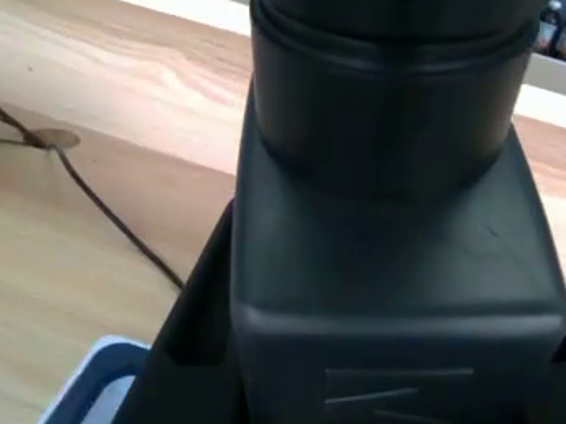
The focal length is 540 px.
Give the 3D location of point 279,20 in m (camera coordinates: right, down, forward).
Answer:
(0.000, -0.022, 0.062)

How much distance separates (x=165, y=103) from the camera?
46.1cm

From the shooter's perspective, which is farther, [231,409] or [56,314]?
[56,314]

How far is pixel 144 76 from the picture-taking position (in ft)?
1.50

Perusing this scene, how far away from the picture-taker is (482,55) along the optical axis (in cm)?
5.8

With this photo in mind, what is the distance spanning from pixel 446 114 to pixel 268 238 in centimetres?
2.6

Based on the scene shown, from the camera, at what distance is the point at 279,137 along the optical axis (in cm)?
7.1

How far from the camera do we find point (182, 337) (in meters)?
0.09

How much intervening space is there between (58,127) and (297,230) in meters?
0.49

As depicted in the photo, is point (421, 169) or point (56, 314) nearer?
point (421, 169)

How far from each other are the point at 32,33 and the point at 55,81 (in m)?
0.04

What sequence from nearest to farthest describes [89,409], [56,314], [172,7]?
1. [89,409]
2. [56,314]
3. [172,7]

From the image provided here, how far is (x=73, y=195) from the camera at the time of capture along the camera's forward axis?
41.9 cm

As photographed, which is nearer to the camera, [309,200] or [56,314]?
[309,200]

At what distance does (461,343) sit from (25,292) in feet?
1.00

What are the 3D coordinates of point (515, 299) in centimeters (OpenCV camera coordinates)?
(2.7, 1.0, 6.1)

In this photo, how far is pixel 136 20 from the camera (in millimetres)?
434

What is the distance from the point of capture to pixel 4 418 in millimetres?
249

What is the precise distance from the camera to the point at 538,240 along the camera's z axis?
0.07 metres

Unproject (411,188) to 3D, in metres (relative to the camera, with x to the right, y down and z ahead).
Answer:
(0.017, -0.003, 0.068)

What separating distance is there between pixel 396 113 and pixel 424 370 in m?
0.03

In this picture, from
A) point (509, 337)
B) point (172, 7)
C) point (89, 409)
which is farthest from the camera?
point (172, 7)

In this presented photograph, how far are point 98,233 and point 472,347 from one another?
348mm
